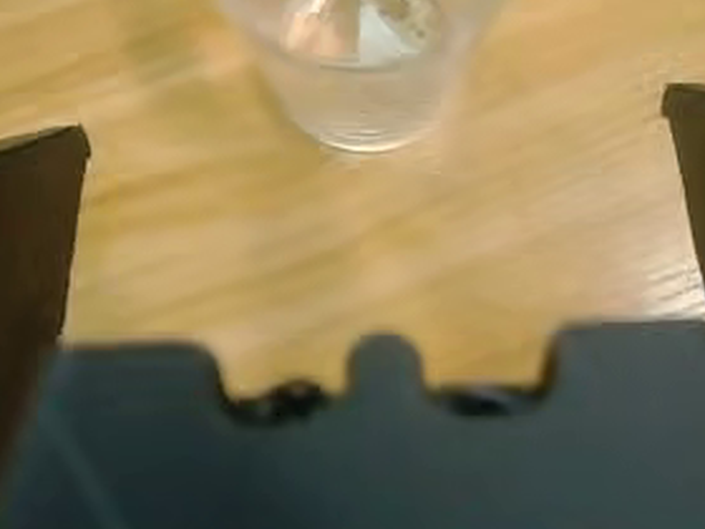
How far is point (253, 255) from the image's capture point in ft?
0.768

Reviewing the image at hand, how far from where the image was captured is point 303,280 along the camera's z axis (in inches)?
9.16

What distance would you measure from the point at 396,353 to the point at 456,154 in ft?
0.598

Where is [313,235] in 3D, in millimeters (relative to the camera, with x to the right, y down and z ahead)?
(-12, -9, 234)

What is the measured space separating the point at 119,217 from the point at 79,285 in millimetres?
24

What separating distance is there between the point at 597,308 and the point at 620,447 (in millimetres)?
185

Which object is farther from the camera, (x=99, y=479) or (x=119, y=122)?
(x=119, y=122)

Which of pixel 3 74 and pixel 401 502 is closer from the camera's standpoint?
pixel 401 502

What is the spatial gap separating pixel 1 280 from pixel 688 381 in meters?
0.080

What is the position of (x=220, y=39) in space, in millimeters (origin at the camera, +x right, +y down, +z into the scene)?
(-44, -74, 242)

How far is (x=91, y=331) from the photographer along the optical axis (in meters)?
0.235

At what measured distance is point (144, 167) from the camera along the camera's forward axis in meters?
0.239

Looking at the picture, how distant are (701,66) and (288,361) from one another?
16.1 centimetres

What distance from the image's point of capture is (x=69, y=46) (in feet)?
0.802

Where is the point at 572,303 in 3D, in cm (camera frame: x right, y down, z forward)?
(6.7, 1.2, 22.7)

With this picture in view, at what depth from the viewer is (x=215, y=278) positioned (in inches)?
9.22

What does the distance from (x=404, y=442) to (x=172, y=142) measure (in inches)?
8.02

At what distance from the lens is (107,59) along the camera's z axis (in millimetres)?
243

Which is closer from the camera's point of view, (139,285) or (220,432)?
(220,432)

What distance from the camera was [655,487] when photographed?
0.159ft

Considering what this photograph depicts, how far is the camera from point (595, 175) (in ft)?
0.757
